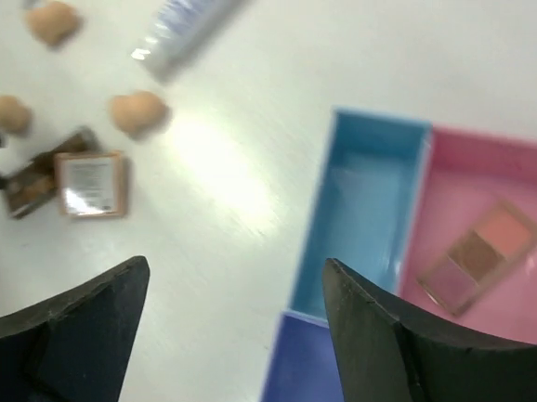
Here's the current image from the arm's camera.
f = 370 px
Which way must the white tube move to reach the long brown eyeshadow palette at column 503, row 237, left or right? Answer in JSON. -> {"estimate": "right"}
With respect to the picture, does the white tube head down or up to reach the long brown eyeshadow palette? Answer in JSON. -> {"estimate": "down"}
Would a 0.2 m advance along the gripper axis move the fingertips beyond the level of the long brown eyeshadow palette? Answer in JSON. -> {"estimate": true}
